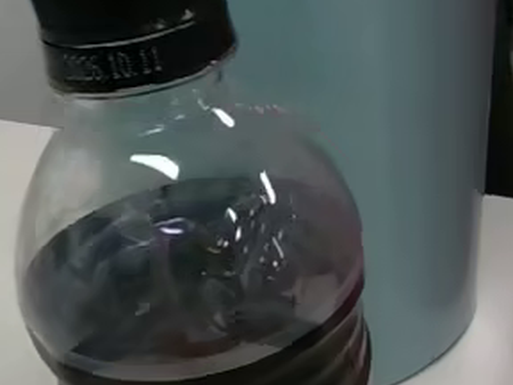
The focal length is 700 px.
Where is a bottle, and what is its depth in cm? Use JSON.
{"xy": [195, 294], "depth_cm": 11.1}
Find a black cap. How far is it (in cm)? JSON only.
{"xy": [105, 2], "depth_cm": 9.9}
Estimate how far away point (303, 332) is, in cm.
11.8
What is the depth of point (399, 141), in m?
0.206
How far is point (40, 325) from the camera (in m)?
0.124
